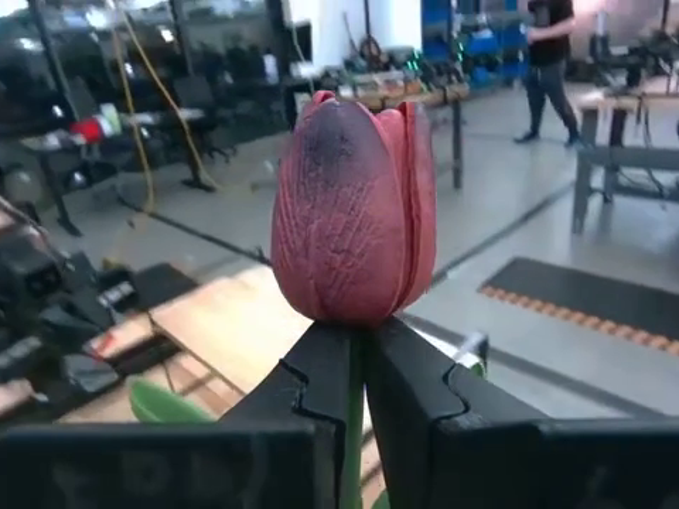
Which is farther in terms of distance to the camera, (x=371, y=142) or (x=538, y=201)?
(x=538, y=201)

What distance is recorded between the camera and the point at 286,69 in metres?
4.375

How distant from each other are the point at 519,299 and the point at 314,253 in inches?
98.14

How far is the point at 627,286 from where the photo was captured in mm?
2378

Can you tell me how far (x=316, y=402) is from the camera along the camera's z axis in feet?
0.206

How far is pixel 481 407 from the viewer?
62 millimetres

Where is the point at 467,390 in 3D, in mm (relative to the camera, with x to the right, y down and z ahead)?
(18, 19, 66)

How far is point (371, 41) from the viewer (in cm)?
423.1

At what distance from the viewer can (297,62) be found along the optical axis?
14.163ft

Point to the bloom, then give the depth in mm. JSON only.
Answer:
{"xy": [352, 212], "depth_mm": 91}

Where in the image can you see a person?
(555, 57)

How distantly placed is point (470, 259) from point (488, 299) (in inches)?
17.54

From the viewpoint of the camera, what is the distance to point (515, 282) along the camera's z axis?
8.335ft

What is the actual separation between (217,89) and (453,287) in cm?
358.7

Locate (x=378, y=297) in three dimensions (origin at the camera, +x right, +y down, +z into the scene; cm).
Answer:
(0.8, 0.8, 9.2)

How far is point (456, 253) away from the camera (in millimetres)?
2916

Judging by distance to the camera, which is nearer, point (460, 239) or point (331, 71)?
point (460, 239)

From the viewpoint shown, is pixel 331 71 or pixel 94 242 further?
pixel 331 71

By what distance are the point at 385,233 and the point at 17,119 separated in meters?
4.839
